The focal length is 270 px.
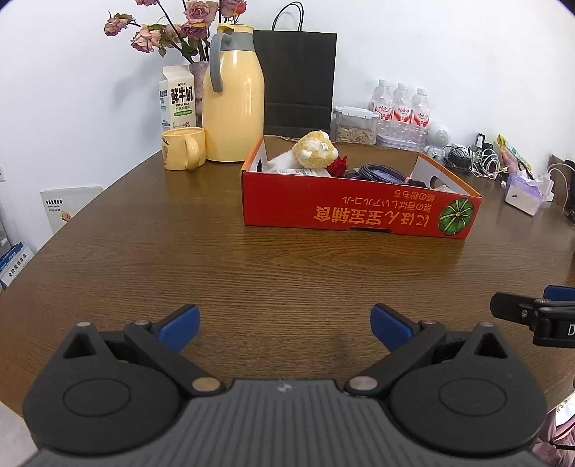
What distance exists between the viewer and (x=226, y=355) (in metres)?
0.181

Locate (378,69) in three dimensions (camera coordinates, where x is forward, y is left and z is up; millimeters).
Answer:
(649, -274, 508)

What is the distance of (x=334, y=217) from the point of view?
0.323 metres

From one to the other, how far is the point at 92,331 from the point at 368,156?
52.5 cm

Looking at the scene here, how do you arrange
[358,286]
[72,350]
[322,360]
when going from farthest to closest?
[358,286]
[322,360]
[72,350]

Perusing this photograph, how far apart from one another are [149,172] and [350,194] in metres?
0.430

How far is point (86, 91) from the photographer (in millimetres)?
647

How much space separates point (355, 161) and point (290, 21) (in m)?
0.486

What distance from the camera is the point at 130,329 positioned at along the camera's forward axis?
0.273 ft

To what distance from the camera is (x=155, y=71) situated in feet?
2.116

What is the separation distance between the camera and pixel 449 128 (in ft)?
2.391

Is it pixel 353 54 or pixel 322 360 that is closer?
pixel 322 360

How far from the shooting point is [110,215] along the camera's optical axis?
1.147 ft

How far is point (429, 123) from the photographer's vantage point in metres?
0.705

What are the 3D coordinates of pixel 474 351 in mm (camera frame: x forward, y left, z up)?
(66, -61, -36)

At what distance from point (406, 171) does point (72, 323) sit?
1.976 feet

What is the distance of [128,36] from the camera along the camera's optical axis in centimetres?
56.4

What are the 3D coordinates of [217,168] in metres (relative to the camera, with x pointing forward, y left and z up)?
(0.527, 0.141, 0.147)

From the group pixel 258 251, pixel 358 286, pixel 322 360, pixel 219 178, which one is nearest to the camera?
pixel 322 360

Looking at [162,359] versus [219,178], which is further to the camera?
[219,178]

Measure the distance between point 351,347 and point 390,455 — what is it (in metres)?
0.166

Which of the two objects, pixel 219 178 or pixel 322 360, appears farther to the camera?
pixel 219 178

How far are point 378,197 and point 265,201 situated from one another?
0.135m
